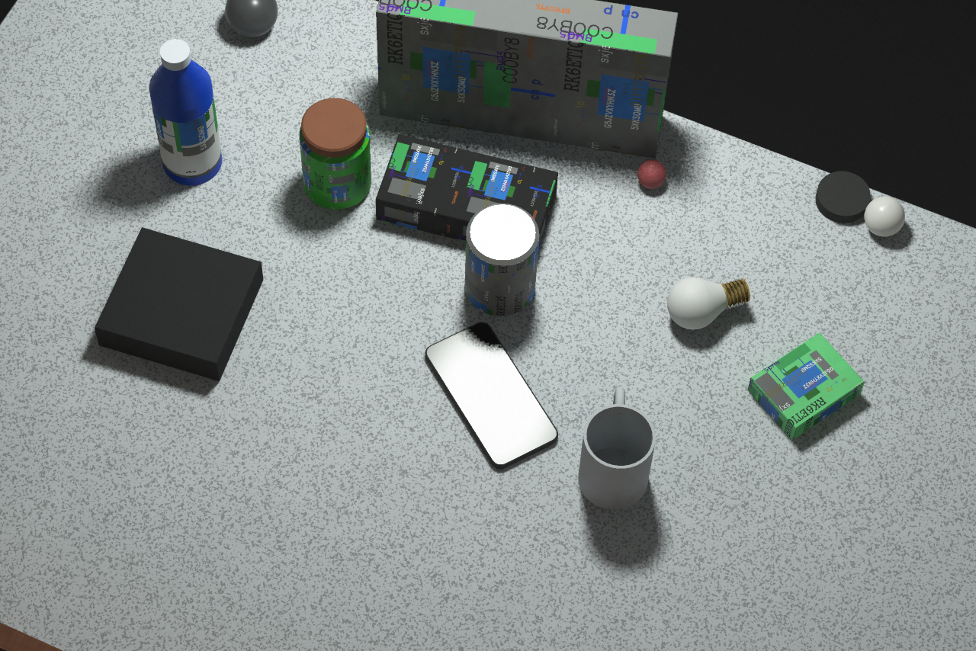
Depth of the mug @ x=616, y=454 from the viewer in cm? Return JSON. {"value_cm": 234}
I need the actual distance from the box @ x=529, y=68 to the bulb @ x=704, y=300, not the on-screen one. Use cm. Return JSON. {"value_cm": 30}
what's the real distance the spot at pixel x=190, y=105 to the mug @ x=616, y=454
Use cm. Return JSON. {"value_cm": 56}
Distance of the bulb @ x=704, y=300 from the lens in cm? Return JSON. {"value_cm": 238}
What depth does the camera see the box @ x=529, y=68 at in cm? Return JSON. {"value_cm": 242}
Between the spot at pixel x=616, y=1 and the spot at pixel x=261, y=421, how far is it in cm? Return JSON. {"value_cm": 151}
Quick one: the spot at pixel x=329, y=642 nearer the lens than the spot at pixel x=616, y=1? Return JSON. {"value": true}
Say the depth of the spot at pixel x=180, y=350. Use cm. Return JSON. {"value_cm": 235}
